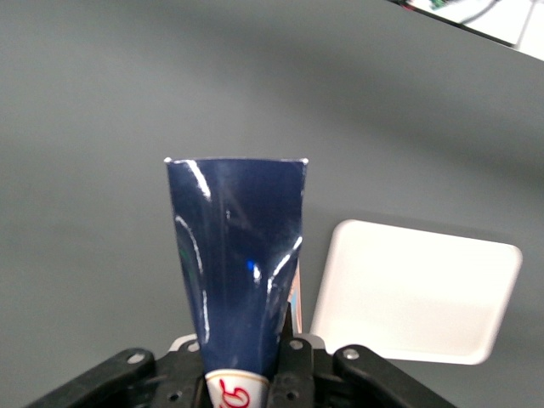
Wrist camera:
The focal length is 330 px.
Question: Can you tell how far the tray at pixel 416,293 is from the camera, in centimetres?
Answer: roughly 61.3 centimetres

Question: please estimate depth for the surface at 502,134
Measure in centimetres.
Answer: roughly 58.2 centimetres

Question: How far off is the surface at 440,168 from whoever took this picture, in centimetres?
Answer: roughly 58.4 centimetres

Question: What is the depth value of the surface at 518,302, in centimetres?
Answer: roughly 65.0 centimetres

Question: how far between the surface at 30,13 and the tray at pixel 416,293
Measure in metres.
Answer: roughly 0.772 metres

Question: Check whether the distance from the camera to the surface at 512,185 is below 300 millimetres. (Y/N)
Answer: N

